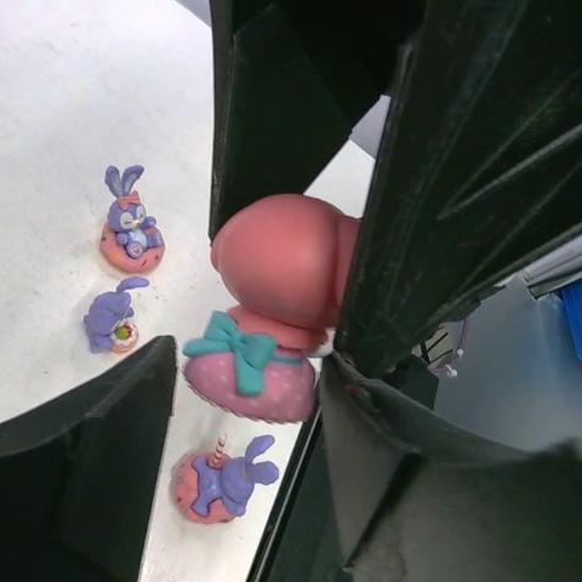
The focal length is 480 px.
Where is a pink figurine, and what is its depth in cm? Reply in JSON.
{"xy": [281, 254], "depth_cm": 10.5}
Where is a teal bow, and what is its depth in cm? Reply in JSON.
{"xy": [252, 348], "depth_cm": 11.3}
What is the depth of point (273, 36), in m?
0.124
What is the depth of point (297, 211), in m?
0.108
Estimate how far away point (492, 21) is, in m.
0.066
